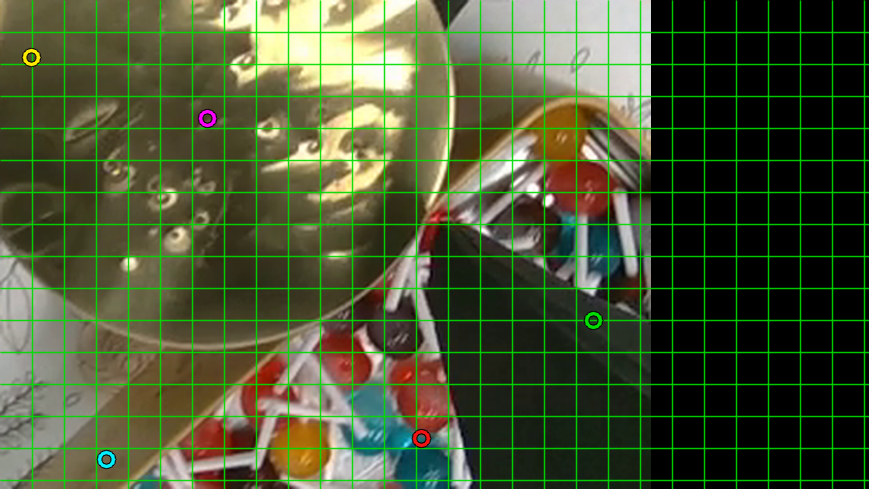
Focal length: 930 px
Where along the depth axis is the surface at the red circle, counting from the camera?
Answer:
23.8cm.
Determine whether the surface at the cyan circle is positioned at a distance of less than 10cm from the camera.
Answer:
No.
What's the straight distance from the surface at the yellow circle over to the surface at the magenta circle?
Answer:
3.0cm.
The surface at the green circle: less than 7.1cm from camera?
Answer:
No.
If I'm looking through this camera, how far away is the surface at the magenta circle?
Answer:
14.9cm.
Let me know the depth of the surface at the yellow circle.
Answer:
14.2cm.
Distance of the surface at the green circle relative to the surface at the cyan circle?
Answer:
13.0cm.
